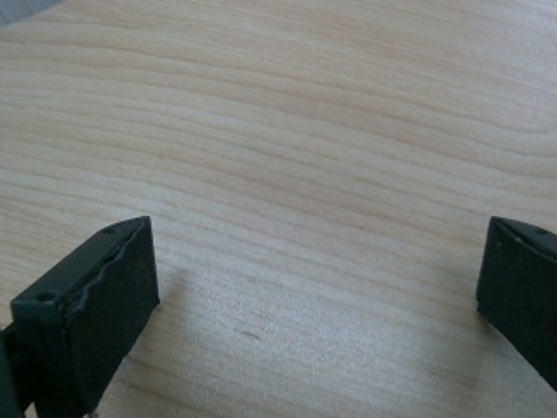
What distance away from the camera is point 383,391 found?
0.091m

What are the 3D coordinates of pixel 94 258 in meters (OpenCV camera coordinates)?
(-0.033, 0.009, 0.068)

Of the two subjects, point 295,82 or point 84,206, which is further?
point 295,82

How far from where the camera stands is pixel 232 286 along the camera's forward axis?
104mm

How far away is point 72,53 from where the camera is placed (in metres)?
0.150

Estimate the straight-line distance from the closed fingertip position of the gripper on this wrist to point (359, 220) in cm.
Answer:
1.4

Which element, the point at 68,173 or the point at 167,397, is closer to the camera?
the point at 167,397

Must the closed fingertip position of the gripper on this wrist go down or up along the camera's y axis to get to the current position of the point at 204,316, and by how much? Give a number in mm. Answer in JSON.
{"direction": "down", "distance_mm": 22}

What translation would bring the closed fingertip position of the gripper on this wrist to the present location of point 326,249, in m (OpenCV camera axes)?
(0.003, 0.005, -0.004)

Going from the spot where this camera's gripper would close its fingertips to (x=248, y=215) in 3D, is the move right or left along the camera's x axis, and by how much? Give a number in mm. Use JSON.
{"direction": "left", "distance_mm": 20}

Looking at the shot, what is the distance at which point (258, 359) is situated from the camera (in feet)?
0.311

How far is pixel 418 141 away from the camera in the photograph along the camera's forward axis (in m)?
0.126

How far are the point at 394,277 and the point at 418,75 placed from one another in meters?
0.081

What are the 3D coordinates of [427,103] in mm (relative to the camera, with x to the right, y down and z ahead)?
(53, -38, 134)

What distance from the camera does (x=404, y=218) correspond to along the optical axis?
11.2cm

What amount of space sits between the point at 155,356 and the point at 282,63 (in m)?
0.110

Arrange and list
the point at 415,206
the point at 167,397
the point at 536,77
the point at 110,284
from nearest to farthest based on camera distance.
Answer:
the point at 110,284, the point at 167,397, the point at 415,206, the point at 536,77

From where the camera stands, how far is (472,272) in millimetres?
104

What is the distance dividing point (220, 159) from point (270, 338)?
0.059 meters

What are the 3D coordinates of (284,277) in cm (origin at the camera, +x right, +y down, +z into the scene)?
(0.2, 1.9, 10.5)

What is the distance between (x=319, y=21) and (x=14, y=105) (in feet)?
0.396

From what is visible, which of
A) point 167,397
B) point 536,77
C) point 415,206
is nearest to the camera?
point 167,397

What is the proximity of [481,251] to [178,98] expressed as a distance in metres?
0.112

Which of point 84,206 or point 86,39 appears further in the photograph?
point 86,39

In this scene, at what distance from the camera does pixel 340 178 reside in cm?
12.0

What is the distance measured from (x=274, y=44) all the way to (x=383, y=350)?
0.390 feet

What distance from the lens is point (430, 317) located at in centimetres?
9.9
